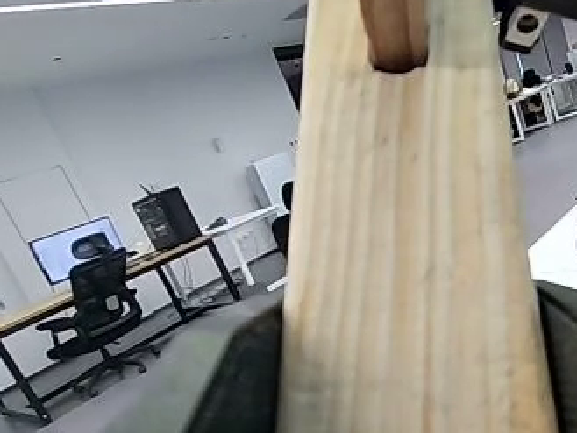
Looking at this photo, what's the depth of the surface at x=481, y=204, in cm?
Around 8 cm
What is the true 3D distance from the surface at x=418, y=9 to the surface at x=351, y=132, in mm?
Around 25 mm
